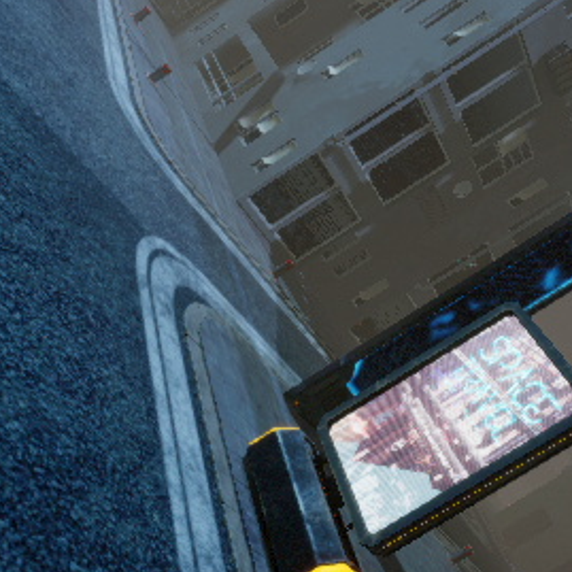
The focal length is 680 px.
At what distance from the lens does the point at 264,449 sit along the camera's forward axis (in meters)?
7.26

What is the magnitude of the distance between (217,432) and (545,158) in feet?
58.8

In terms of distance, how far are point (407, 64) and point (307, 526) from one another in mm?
14496

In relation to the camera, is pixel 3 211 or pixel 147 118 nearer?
pixel 3 211

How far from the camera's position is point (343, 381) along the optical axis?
1052 cm

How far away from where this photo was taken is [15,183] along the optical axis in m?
6.66

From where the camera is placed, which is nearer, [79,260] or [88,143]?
[79,260]

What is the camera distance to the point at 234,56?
25948 mm

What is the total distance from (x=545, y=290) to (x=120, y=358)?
7.04m

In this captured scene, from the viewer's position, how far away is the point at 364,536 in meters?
6.23

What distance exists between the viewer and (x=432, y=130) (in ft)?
60.5

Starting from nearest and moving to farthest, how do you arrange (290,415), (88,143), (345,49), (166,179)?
1. (88,143)
2. (290,415)
3. (166,179)
4. (345,49)

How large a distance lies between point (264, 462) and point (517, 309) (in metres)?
3.11

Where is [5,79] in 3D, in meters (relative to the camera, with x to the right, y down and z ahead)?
(-3.10, -2.30, 8.12)

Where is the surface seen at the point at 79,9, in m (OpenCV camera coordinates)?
(-4.11, -5.62, 14.62)

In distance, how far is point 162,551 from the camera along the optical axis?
5.03 meters

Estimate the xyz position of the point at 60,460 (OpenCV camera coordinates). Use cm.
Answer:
(-146, 116, 464)

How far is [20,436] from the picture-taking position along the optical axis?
4422 mm

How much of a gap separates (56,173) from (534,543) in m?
32.1

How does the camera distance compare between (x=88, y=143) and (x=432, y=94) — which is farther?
(x=432, y=94)

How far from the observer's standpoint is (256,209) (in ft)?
60.8

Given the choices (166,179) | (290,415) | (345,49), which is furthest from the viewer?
(345,49)

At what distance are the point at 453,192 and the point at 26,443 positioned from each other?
1882 centimetres
